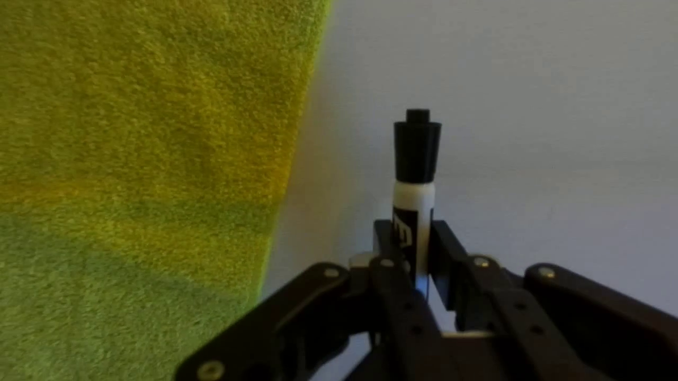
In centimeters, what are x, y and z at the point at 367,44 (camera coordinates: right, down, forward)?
(1.2, -6.7, 17.6)

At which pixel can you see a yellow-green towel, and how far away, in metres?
(133, 133), 0.174 metres

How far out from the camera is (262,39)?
171mm

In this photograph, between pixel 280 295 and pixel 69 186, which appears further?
pixel 69 186

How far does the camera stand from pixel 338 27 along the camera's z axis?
17.4cm

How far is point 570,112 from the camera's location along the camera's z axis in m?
0.188

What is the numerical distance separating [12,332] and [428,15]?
251 millimetres

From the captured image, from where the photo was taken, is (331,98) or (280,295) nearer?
(280,295)

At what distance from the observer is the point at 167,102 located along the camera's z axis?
0.566 feet

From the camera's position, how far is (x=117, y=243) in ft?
0.599

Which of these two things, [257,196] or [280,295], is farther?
[257,196]

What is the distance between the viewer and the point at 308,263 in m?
0.196

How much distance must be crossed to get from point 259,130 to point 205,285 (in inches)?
3.18

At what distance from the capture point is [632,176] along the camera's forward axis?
0.196 m

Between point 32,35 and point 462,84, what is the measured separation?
188 millimetres

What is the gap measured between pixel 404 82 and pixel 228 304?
5.45 inches

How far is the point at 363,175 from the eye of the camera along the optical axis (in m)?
0.188

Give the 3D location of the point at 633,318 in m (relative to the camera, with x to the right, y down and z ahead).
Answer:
(0.074, 0.032, 0.099)

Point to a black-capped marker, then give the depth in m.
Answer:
[416, 154], 0.143 m
